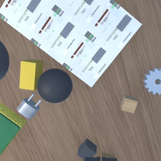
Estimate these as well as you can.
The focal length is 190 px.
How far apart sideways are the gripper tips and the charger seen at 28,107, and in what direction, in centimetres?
Left: 15.1cm.

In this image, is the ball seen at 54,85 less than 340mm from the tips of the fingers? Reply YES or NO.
YES.

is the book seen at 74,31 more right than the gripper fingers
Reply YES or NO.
NO.

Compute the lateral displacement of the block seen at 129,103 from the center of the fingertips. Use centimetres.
Right: 5.3cm.

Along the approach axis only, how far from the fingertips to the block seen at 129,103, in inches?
9.8in.

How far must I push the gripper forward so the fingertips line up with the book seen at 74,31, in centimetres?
24.8cm.

